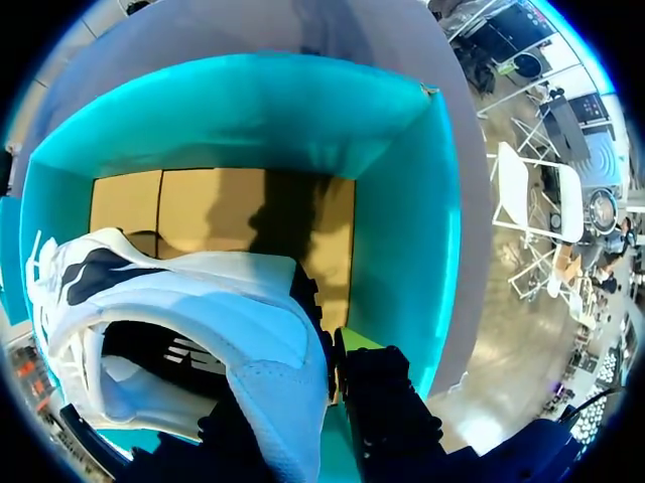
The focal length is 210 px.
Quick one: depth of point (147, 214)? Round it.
About 7 inches
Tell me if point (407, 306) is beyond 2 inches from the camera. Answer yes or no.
Yes
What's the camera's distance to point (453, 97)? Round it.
About 9 inches
